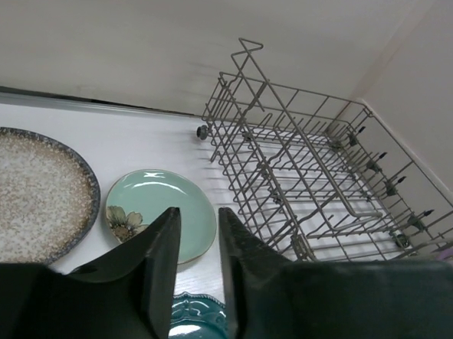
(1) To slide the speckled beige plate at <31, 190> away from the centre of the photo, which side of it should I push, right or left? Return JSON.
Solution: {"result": "right"}
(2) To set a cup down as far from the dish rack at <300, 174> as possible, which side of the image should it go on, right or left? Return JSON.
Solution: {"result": "left"}
